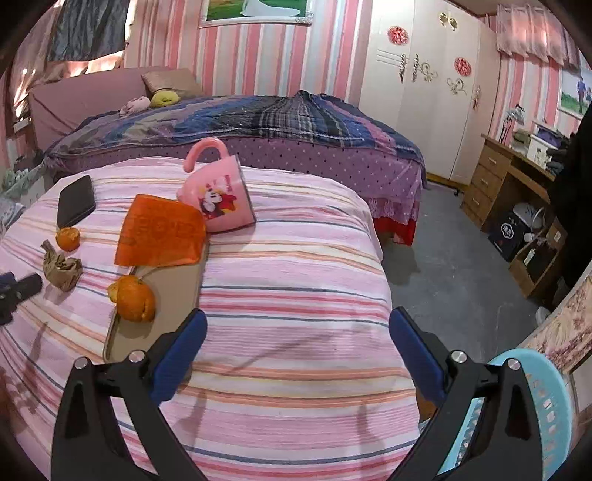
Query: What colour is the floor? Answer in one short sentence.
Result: The floor is grey.
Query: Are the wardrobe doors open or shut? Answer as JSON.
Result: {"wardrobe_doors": "shut"}
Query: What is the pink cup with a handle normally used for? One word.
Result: Drinking
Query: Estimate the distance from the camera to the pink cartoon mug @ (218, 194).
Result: 7.9 inches
